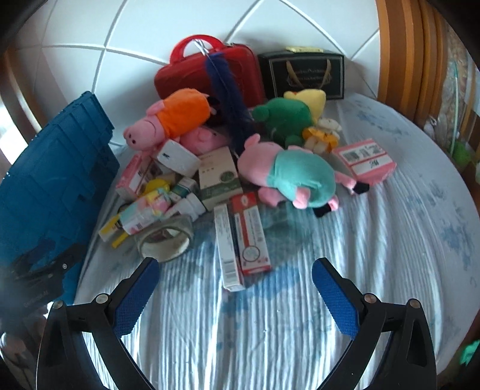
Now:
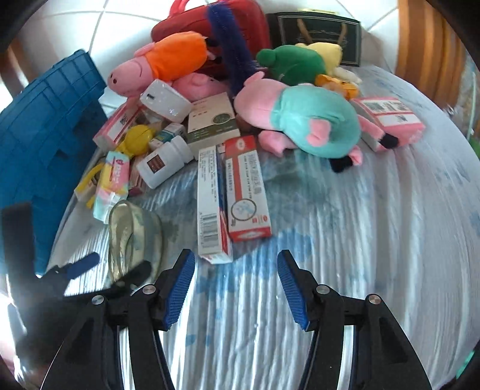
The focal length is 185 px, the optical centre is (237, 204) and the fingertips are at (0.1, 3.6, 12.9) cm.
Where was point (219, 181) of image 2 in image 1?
[232, 233]
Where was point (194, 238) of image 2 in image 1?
[217, 274]
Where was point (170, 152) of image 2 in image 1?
[187, 208]
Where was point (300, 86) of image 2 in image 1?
[289, 152]
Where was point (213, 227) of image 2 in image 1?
[232, 268]
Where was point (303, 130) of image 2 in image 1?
[291, 194]
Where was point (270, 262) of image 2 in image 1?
[271, 288]
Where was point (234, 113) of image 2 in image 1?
[237, 172]
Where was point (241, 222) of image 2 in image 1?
[250, 263]
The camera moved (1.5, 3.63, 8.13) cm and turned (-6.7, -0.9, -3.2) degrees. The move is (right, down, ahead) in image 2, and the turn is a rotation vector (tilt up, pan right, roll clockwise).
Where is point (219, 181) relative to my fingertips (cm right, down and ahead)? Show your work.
Match in image 1: (232, 233)
Lens distortion: small
With the camera's turn undone = (232, 233) rotated by (6.7, 0.9, 3.2) degrees = (234, 211)
Shift in y = 211 − 181 = 30 px
Pixels from centre = 211 − 204 = 7 px
Depth = (focal length × move down − pixels from centre × move ahead) ÷ shift = (185 × 3.63 − 7 × 8.13) ÷ 30 = (671.55 − 56.91) ÷ 30 = 614.64 ÷ 30 = 20.5 cm
Right of the camera = (x − centre x) × depth ÷ focal length = (219 − 237) × 20.5 ÷ 185 = -2.0 cm
Down from the camera = (y − centre y) × depth ÷ focal length = (181 − 204) × 20.5 ÷ 185 = -2.5 cm
From the fingertips = (right, down, depth) − fingertips = (-2.0, -2.5, 20.5) − (0.1, 3.6, 12.9) = (-2.1, -6.1, 7.6) cm
Between the fingers? no
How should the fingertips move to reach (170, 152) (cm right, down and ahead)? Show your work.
Match in image 1: (187, 208)
Lens distortion: too large to triangulate
Estimated depth ≈ 23.8 cm
Right of the camera ≈ -9.2 cm
Down from the camera ≈ -7.3 cm
From the fingertips = (right, down, depth) − fingertips = (-9.2, -7.3, 23.8) − (0.1, 3.6, 12.9) = (-9.3, -10.9, 10.9) cm
Between the fingers? no
